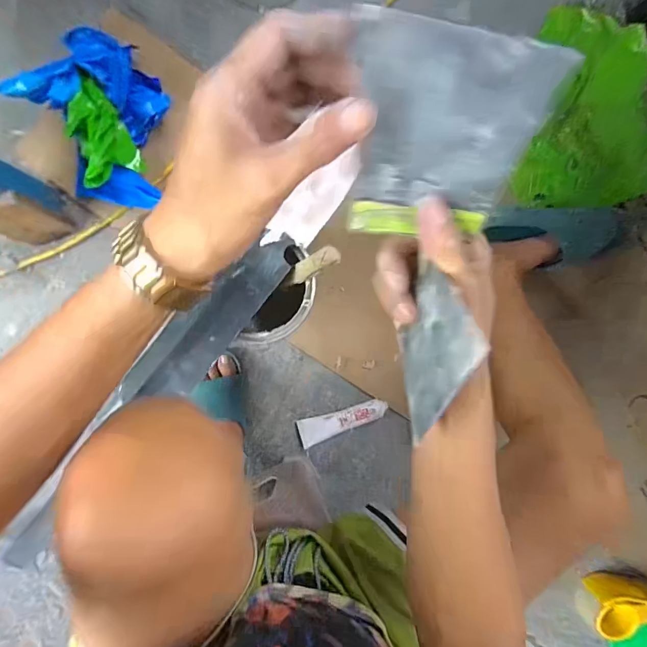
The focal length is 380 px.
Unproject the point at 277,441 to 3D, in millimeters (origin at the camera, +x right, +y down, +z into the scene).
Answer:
(-87, 223, 714)

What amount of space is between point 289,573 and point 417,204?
0.415 m

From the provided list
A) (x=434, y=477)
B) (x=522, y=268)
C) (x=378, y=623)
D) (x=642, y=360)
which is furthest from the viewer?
(x=642, y=360)

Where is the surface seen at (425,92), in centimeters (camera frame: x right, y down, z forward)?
(5.0, -11.3, 18.4)

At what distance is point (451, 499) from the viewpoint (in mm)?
266

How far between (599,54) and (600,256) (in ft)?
1.279

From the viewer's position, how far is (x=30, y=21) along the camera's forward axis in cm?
71.7

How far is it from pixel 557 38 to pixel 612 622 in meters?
1.125

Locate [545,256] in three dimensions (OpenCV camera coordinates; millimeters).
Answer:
(376, -114, 637)

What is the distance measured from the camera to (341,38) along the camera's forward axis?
0.175 m

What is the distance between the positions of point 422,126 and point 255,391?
0.591 meters

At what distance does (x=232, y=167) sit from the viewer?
17.2 centimetres

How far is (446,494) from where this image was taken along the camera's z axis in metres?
0.268

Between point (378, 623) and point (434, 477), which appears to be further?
point (378, 623)

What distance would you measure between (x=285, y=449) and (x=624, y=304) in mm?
778

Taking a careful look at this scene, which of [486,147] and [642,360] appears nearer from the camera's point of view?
[486,147]

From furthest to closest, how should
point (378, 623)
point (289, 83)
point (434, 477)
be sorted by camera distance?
point (378, 623) → point (434, 477) → point (289, 83)

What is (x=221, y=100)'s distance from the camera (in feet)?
0.537

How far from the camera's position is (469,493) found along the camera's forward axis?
260 mm

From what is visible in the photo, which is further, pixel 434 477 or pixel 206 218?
pixel 434 477

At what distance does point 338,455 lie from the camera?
735 mm

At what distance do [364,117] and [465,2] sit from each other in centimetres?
79.1

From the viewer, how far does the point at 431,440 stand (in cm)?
27.3
